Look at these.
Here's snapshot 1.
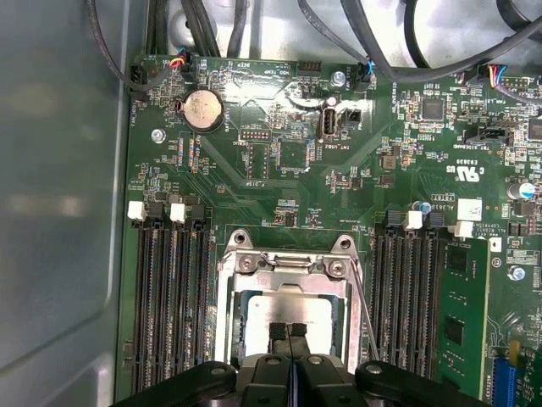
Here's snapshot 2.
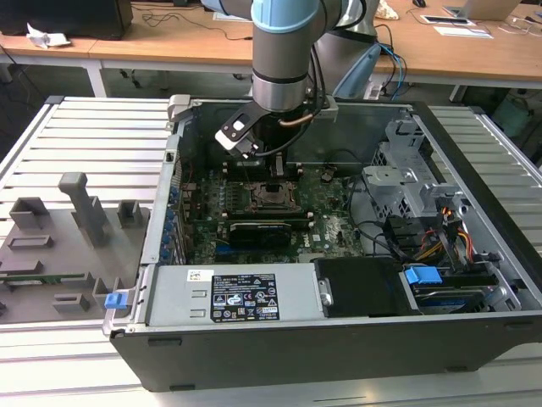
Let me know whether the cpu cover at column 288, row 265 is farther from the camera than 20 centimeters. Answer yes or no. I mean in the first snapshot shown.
No.
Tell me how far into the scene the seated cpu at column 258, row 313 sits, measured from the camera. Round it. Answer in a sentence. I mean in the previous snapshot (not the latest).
Along the camera's viewing axis, the seated cpu at column 258, row 313 is 17 centimeters out.
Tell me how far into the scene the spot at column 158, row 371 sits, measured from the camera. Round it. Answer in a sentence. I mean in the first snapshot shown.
Along the camera's viewing axis, the spot at column 158, row 371 is 18 centimeters out.
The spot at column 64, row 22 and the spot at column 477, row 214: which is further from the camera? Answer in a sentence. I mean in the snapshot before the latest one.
As for the spot at column 64, row 22 and the spot at column 477, row 214, the farther away is the spot at column 477, row 214.
